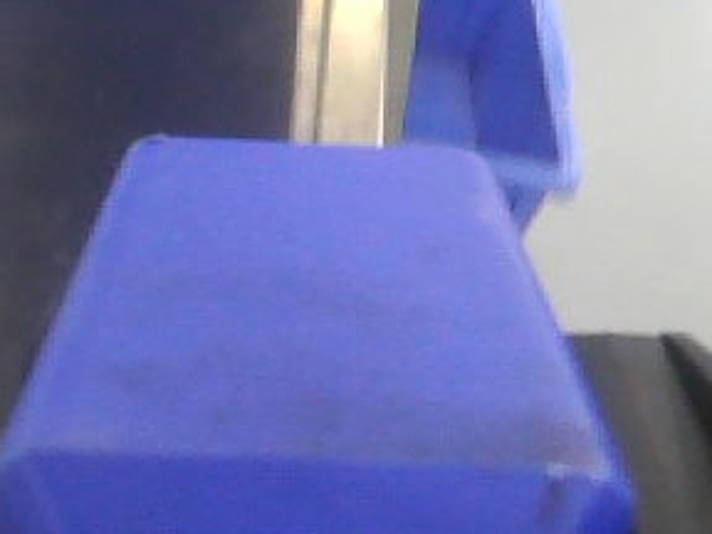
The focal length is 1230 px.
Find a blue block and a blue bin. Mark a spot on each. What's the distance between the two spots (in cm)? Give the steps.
Blue block: at (490, 72), depth ≈ 137.1 cm
Blue bin: at (310, 475), depth ≈ 7.4 cm
Offset across the image ≈ 22.3 cm
Depth offset = 137.1 − 7.4 = 129.7 cm
Distance = √(offset across the image² + depth offset²) = √(22.3² + 129.7²) = 131.6 cm
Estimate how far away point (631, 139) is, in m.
1.531
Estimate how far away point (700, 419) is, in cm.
9.7
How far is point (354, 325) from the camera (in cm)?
9.0
